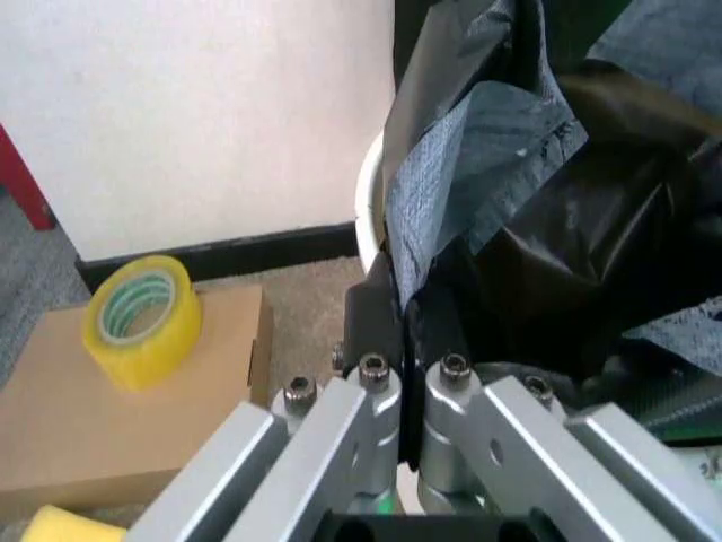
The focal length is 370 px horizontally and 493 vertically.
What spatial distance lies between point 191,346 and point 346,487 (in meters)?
0.41

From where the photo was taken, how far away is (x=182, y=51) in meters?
0.41

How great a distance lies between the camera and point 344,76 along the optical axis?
17.15 inches

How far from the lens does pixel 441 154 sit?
0.10 metres

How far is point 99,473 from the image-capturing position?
0.36m

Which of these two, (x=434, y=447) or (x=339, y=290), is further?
(x=339, y=290)

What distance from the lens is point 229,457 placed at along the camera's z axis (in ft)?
0.23

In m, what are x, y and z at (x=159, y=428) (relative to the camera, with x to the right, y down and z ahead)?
(-0.212, 0.120, 0.381)

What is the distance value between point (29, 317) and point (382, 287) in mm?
690

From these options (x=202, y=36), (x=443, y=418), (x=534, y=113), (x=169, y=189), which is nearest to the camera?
(x=443, y=418)

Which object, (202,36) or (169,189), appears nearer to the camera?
(202,36)

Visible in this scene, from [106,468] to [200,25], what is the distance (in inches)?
14.17

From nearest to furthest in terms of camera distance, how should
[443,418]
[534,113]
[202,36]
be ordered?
[443,418]
[534,113]
[202,36]

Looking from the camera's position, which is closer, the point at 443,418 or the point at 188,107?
the point at 443,418

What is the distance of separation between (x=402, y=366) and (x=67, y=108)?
0.51 m

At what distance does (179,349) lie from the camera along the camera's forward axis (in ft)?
1.37

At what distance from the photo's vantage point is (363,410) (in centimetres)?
7.9

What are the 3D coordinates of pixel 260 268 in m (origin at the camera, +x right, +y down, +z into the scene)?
(-0.157, -0.009, 0.569)

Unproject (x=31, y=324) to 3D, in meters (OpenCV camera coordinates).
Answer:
(-0.510, 0.055, 0.555)

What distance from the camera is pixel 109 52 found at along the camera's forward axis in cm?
39.8

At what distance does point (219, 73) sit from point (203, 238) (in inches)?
7.59

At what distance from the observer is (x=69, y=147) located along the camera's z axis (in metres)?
0.45

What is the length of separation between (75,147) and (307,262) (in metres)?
0.32
